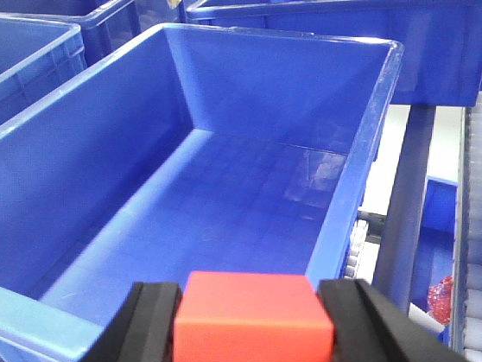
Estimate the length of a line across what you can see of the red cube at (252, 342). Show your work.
Actual size ≈ 3.4 cm
Edge pixels: (174, 342), (332, 342)
Apparent size = 332 - 174 = 158 px
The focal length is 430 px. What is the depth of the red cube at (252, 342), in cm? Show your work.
Depth = focal length * actual size / apparent size = 430 * 3.4 / 158 = 9.3 cm
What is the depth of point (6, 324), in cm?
25.4
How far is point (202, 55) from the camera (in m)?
0.626
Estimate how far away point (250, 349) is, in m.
0.091
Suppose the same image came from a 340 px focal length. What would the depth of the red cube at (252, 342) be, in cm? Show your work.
Depth = focal length * actual size / apparent size = 340 * 3.4 / 158 = 7.3 cm
